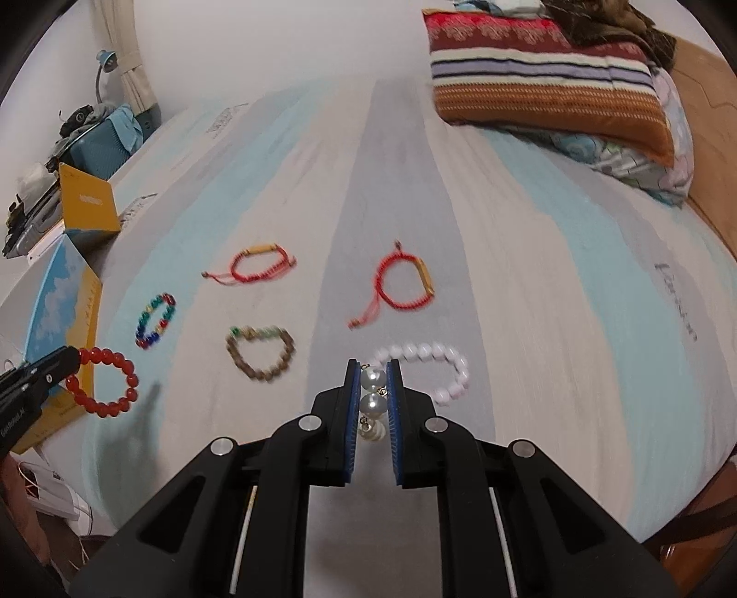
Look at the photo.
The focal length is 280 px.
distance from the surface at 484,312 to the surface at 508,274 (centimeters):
6.2
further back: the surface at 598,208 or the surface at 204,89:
surface at 204,89
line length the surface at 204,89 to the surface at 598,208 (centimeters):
145.4
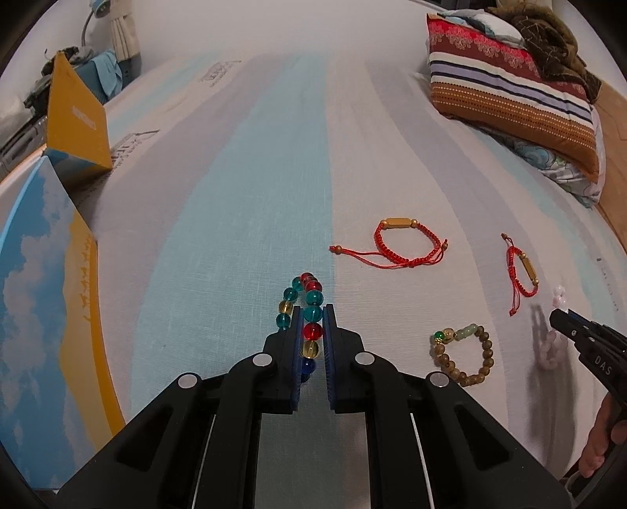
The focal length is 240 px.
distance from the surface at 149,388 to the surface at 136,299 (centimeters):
7.3
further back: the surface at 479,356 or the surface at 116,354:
surface at 479,356
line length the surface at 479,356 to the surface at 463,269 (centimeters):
8.5
